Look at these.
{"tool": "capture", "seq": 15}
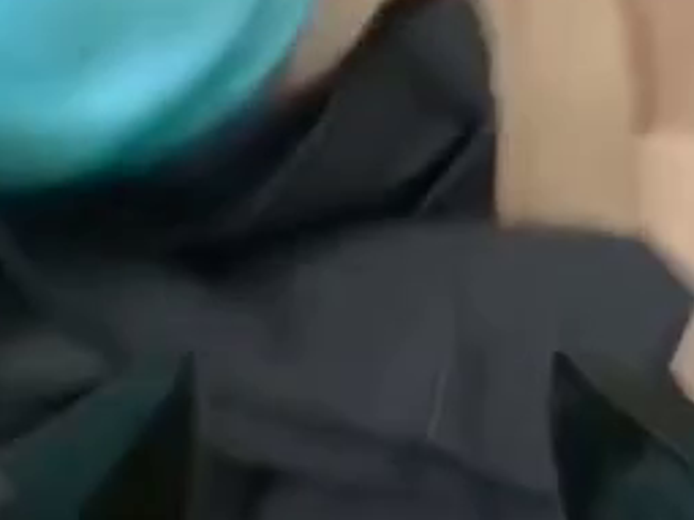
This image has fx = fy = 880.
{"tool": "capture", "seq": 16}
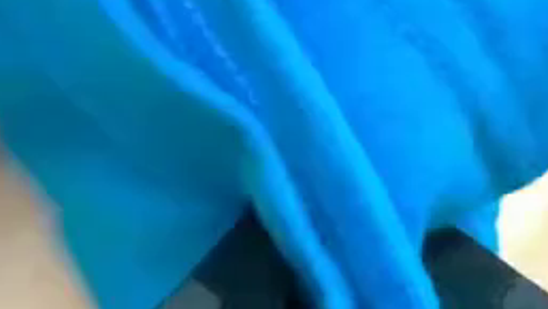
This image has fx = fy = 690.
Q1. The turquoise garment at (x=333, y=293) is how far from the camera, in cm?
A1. 7.1 centimeters

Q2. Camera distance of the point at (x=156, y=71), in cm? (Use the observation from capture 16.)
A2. 8.8 centimeters

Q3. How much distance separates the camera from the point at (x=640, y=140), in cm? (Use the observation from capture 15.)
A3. 32.2 centimeters

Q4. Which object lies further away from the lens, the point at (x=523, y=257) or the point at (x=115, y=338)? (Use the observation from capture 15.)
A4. the point at (x=523, y=257)

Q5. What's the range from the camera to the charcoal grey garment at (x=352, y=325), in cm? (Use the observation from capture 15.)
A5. 22.8 centimeters

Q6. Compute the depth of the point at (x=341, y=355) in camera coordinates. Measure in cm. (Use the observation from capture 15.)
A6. 22.3 centimeters

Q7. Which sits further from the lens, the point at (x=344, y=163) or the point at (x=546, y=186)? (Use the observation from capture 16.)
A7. the point at (x=546, y=186)

